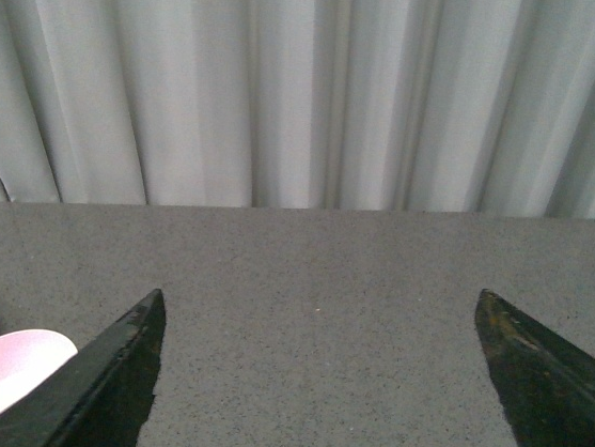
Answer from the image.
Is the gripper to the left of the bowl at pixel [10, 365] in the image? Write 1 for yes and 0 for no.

0

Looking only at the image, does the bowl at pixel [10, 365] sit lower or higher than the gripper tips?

Lower.

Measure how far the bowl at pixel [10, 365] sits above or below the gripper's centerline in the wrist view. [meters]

Down: 0.266 m.

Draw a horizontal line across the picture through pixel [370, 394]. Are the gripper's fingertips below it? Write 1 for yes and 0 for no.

0.

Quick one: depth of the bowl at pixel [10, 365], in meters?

0.404 m.

